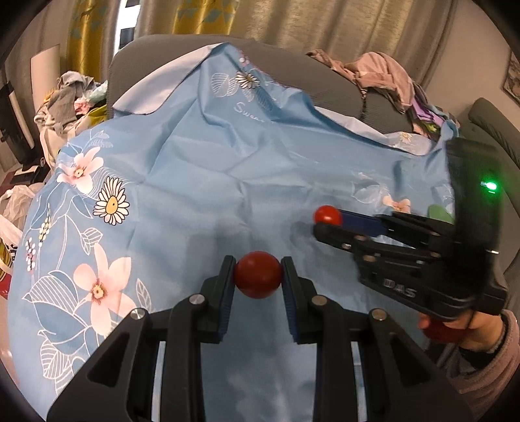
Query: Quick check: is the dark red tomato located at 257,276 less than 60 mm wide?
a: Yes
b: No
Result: a
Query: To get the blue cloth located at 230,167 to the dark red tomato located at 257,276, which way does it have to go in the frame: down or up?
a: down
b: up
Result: a
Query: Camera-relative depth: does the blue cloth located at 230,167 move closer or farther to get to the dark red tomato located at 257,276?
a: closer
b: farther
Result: a
